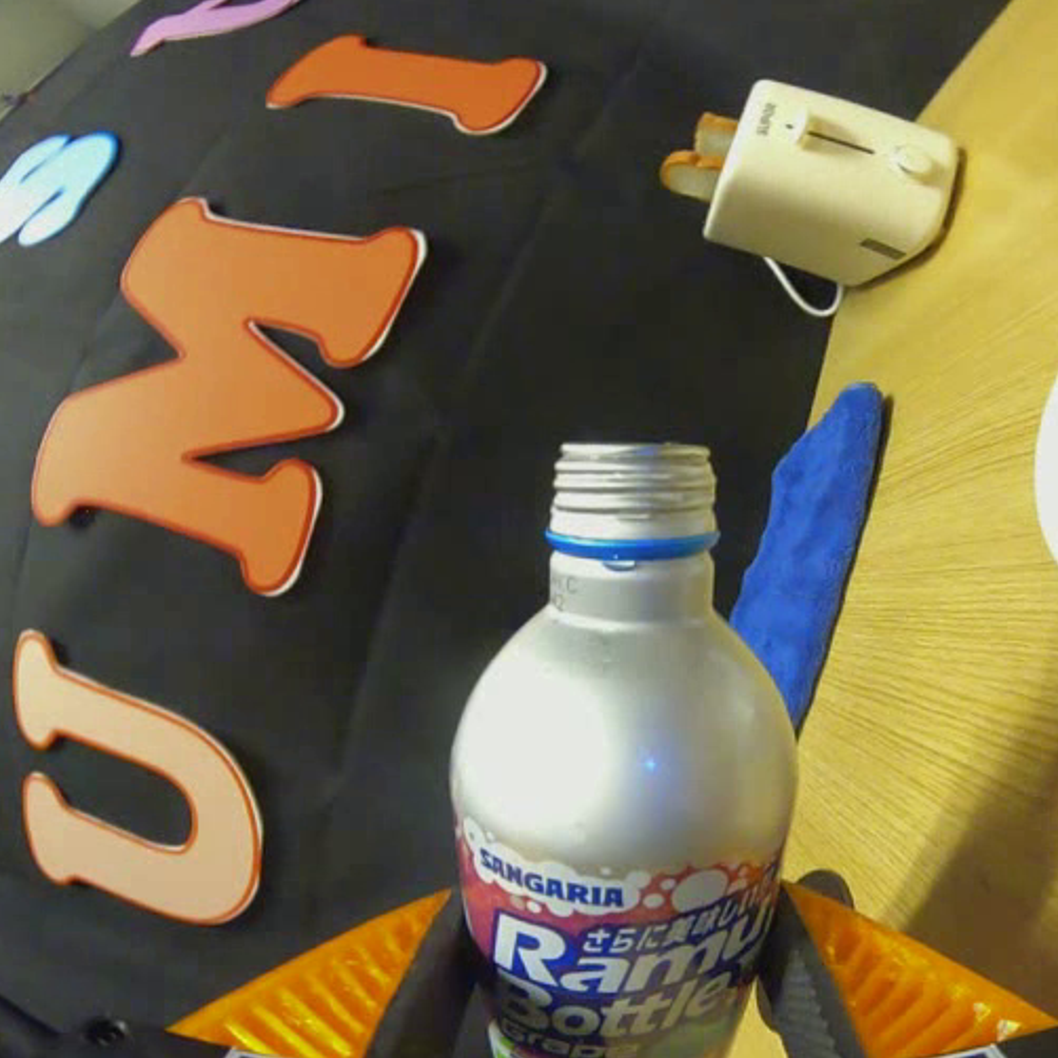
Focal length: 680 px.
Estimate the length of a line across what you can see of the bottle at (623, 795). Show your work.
Physical span: about 5.5 cm
Edge pixels: (452, 795), (791, 795)
Apparent span = 791 - 452 = 339 px
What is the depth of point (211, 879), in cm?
49.6
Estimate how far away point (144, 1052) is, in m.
0.060
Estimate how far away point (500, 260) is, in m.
0.500
